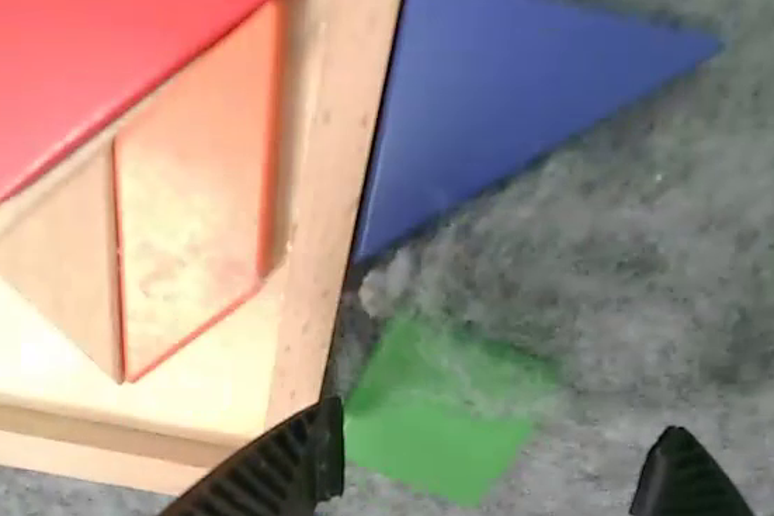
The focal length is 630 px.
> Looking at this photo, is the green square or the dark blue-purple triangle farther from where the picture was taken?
green square
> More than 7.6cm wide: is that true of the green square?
no
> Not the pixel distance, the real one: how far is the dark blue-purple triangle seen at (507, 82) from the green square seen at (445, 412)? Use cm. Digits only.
6.4
